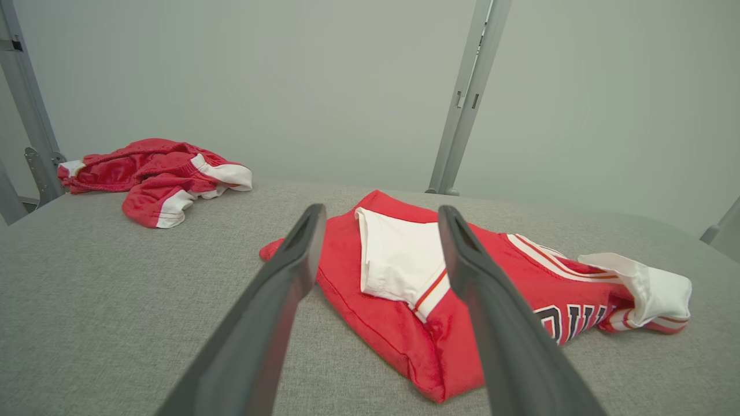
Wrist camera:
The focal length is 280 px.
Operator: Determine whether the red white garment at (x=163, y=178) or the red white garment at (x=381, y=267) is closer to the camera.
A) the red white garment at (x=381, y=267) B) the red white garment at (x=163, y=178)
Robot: A
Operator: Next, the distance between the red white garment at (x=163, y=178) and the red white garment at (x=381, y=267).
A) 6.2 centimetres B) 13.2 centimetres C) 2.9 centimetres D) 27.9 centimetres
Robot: D
